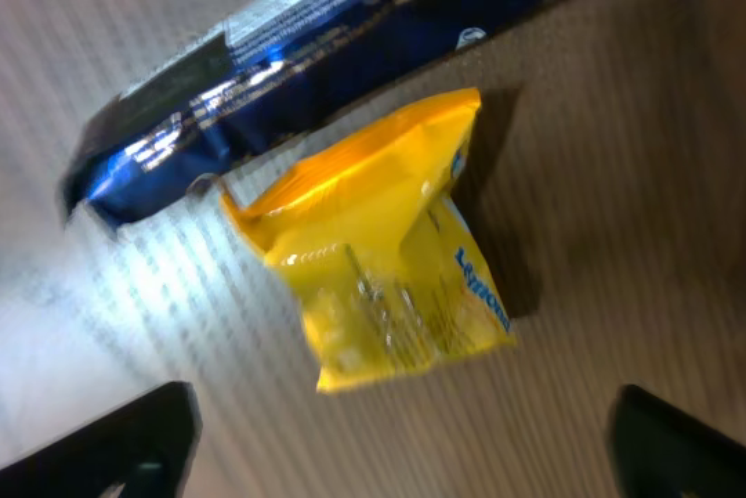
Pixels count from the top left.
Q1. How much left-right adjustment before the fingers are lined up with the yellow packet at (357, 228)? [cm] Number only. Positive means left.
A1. 0.7

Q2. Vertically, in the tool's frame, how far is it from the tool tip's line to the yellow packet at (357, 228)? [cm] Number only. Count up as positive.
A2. 3.5

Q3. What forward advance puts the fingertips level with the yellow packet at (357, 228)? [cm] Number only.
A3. 1.4

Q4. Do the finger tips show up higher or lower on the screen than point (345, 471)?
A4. higher

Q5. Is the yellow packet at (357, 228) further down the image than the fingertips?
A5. no

